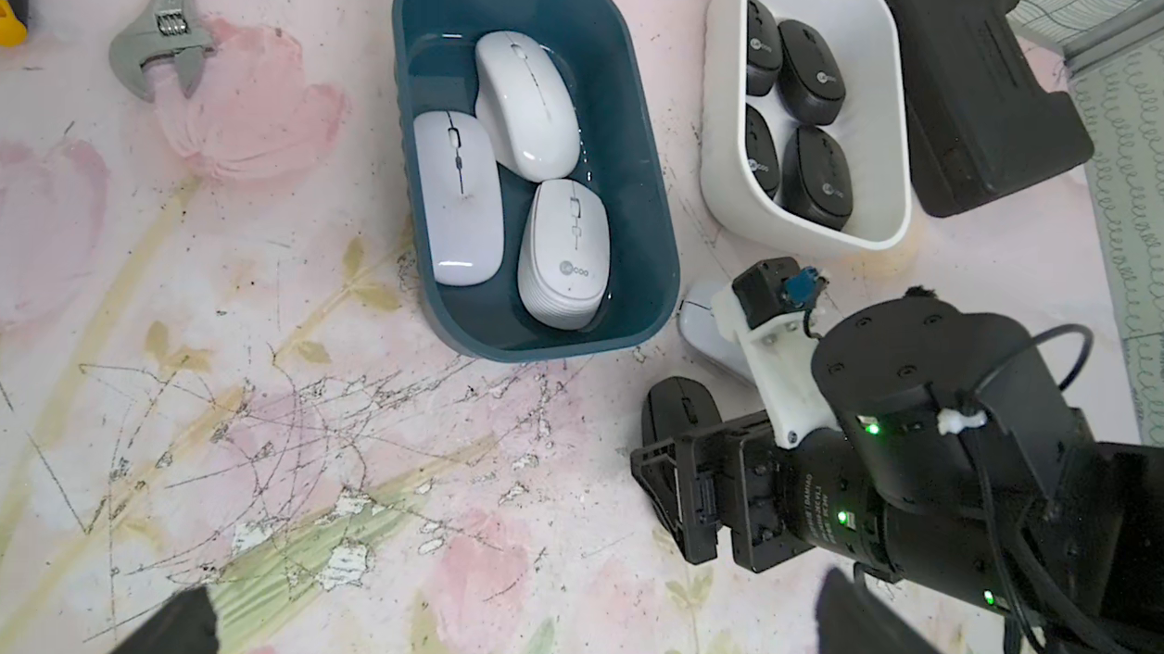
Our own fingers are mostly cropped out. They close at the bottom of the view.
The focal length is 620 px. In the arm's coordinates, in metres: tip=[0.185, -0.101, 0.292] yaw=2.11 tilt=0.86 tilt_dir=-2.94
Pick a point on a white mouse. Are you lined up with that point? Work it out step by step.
White mouse: pixel (524, 98)
Going straight down, the gripper lands at: (338, 534)
Offset right in the image ≈ 0.095 m
Offset up in the image ≈ 0.259 m
Image right, in the arm's axes = (cos(yaw), sin(yaw)) = (cos(2.11), sin(2.11)) = (-0.513, 0.858)
Image up, in the arm's axes = (-sin(yaw), cos(yaw)) = (-0.858, -0.513)
Move = offset right * image right + offset up * image up = 0.095 * (-0.513, 0.858) + 0.259 * (-0.858, -0.513) = (-0.271, -0.051) m
Target = tip + move = (0.185, -0.101) + (-0.271, -0.051) = (-0.086, -0.152) m
Length of the move = sqrt((-0.271)^2 + (-0.051)^2) = 0.276 m
Lined up (within 0.02 m)? 0.276 >= 0.02, so no
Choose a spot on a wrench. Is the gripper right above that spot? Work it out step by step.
Wrench: pixel (165, 33)
Going straight down, the gripper lands at: (338, 534)
Offset right in the image ≈ -0.124 m
Offset up in the image ≈ 0.263 m
Image right, in the arm's axes = (cos(yaw), sin(yaw)) = (cos(2.11), sin(2.11)) = (-0.513, 0.858)
Image up, in the arm's axes = (-sin(yaw), cos(yaw)) = (-0.858, -0.513)
Move = offset right * image right + offset up * image up = -0.124 * (-0.513, 0.858) + 0.263 * (-0.858, -0.513) = (-0.162, -0.241) m
Target = tip + move = (0.185, -0.101) + (-0.162, -0.241) = (0.023, -0.342) m
Length of the move = sqrt((-0.162)^2 + (-0.241)^2) = 0.290 m
Lined up (within 0.02 m)? 0.290 >= 0.02, so no
